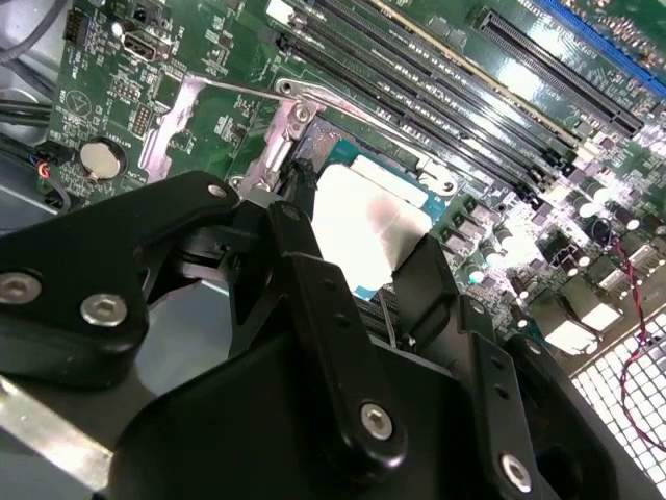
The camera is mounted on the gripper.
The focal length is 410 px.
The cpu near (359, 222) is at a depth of 15.0 cm.
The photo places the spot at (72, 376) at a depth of 6.0 cm.
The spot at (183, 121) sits 15.1 cm from the camera.
